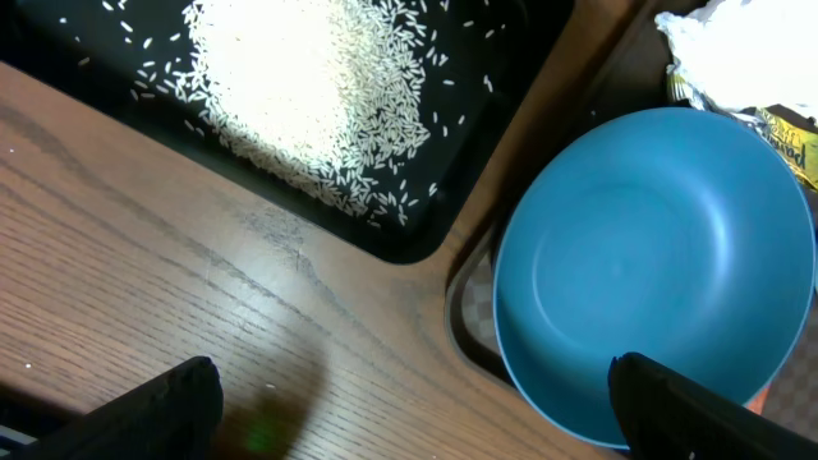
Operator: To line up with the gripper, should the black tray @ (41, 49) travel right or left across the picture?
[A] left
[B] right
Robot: [B]
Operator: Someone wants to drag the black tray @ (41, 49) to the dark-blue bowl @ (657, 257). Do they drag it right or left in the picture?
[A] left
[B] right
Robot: [B]
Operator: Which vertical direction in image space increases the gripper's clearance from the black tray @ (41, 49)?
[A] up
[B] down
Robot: [B]
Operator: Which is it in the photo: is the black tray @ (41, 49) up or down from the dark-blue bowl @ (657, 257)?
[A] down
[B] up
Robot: [B]
